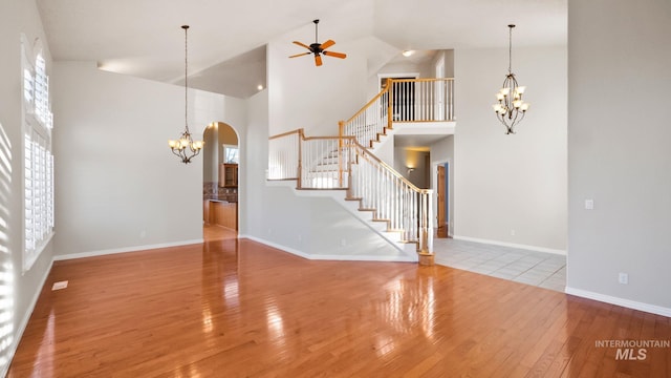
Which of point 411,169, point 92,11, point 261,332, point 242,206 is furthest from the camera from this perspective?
point 411,169

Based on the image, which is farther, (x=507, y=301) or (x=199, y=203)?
(x=199, y=203)

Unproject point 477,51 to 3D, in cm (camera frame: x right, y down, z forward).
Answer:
(346, -333, 758)

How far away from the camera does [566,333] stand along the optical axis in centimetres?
295

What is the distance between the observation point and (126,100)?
21.2 ft

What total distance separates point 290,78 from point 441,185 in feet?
17.6

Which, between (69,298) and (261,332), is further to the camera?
(69,298)

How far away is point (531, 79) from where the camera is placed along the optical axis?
6.95 metres

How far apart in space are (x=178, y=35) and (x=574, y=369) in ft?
23.7

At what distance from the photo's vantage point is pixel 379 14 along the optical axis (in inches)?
259

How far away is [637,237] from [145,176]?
823cm

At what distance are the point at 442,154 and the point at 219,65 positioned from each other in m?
6.41

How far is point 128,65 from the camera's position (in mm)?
6988

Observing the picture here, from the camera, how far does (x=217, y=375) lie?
229 centimetres

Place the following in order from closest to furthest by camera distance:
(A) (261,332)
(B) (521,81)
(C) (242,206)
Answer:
(A) (261,332) → (B) (521,81) → (C) (242,206)

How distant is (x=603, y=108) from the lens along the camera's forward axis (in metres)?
3.70

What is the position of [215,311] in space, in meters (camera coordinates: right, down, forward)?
(-1.34, 1.36, 3.47)

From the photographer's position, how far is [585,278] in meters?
3.88

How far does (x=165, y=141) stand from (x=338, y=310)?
5.75m

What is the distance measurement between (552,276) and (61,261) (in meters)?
8.44

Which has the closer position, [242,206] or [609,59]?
[609,59]

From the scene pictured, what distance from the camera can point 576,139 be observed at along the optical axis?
155 inches

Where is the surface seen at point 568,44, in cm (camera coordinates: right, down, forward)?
(303, -187, 404)
